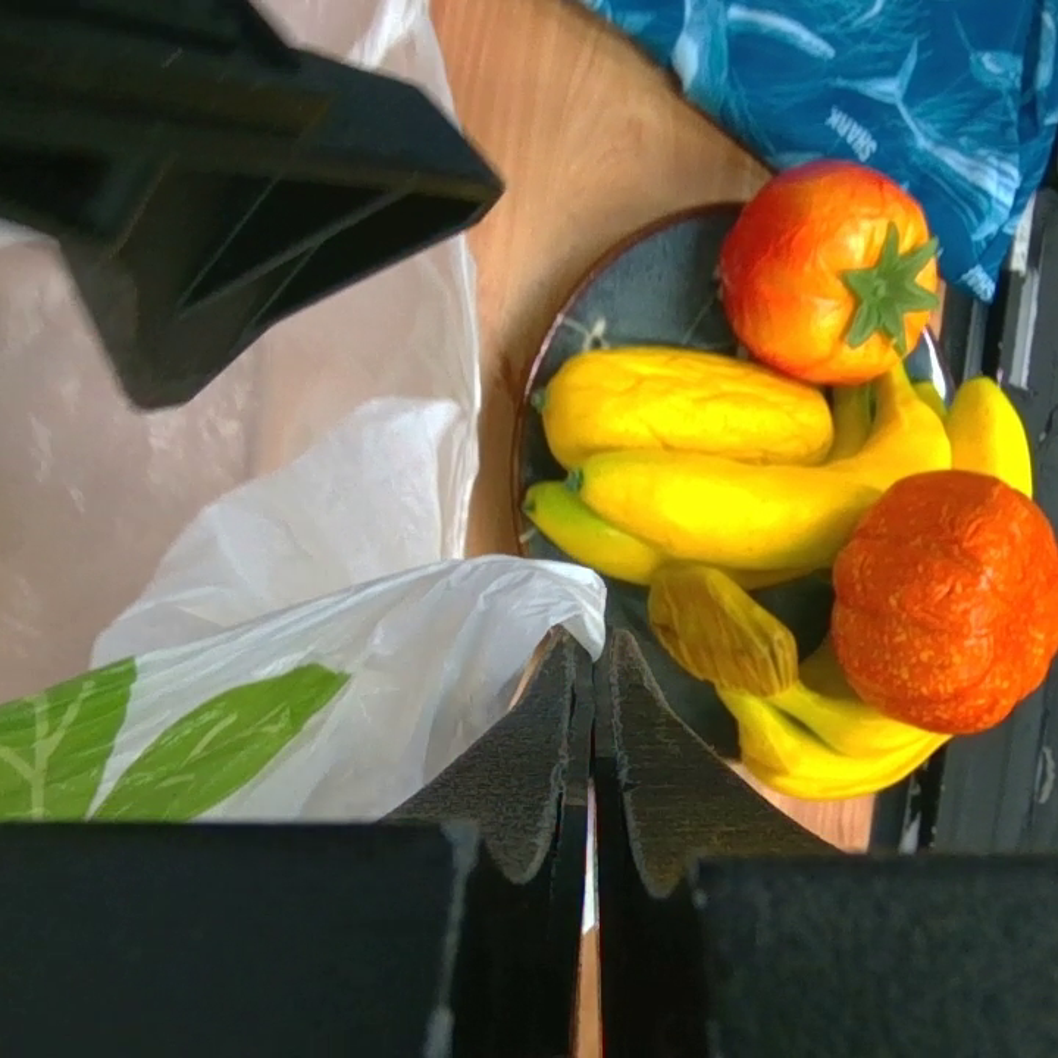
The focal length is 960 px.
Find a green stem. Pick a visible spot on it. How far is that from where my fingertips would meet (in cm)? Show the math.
Where the fingertips would meet: at (596, 660), depth ≈ 14.9 cm
Green stem: at (888, 293), depth ≈ 32.5 cm
Ahead = object depth - fingertip depth = 32.5 - 14.9 = 17.6 cm
Right of the fingertips ≈ 9.9 cm
Down from the fingertips ≈ -10.3 cm
Straight-line distance = √(ahead² + right² + down²) = √(17.6² + 9.9² + (-10.3)²) = 22.7 cm
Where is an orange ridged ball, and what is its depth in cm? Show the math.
Pixel: (949, 601)
Edge pixels: (908, 723), (990, 476)
Span in pixels = √((990 - 908)² + (723 - 476)²) = 260 px
Physical span ≈ 7.7 cm
Distance from the camera = focal length · physical span / span in pixels = 960 · 7.7 / 260 = 28.4 cm
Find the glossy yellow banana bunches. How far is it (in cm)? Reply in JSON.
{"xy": [729, 503], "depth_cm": 29.7}
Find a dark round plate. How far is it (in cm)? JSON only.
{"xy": [635, 297], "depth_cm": 34.5}
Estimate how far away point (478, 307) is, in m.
0.336
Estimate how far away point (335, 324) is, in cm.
30.9
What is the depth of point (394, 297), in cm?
31.4
